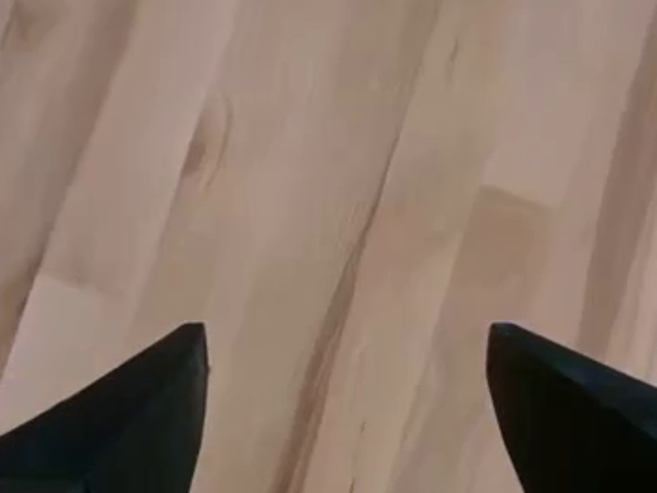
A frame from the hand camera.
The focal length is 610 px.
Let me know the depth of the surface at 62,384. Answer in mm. 267mm
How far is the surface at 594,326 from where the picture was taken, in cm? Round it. 32cm
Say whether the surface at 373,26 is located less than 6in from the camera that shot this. no
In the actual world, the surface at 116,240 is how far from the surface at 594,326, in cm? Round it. 24cm
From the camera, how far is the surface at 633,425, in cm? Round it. 7cm
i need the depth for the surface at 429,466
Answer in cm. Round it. 30cm
